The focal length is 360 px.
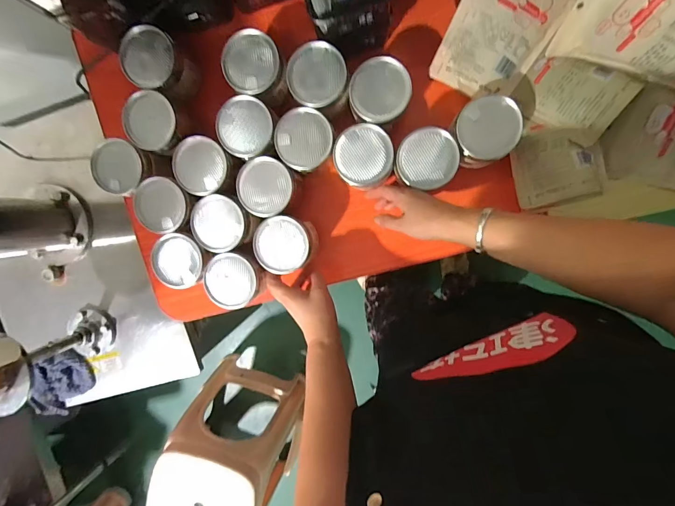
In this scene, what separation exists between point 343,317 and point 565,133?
1.004m

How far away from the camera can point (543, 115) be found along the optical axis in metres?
0.492

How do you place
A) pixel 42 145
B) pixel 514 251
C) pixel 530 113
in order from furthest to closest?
pixel 42 145 → pixel 530 113 → pixel 514 251

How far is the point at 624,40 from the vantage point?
422 millimetres

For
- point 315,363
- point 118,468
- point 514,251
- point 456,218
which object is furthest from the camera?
point 118,468

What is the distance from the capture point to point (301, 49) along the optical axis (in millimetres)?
470

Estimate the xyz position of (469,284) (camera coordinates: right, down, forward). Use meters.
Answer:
(0.417, 0.100, 1.125)

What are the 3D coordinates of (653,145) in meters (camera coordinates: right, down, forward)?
(0.431, -0.146, 0.484)

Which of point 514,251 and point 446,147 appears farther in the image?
point 446,147

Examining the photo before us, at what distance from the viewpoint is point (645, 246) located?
28.8cm

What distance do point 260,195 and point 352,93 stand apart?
0.615 feet

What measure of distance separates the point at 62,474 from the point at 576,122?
1.744 m

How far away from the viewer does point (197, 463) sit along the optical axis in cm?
99.0

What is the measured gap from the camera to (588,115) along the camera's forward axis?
17.98 inches

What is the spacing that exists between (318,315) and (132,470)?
1654 mm

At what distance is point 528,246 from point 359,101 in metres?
0.278

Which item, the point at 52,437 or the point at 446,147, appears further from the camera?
the point at 52,437

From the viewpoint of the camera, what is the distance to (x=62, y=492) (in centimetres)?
121.3

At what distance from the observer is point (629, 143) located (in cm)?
49.5

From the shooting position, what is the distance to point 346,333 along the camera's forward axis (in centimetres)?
137.5

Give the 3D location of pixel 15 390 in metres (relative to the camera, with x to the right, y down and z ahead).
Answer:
(-0.531, 0.226, 0.586)

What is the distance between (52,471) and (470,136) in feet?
5.330
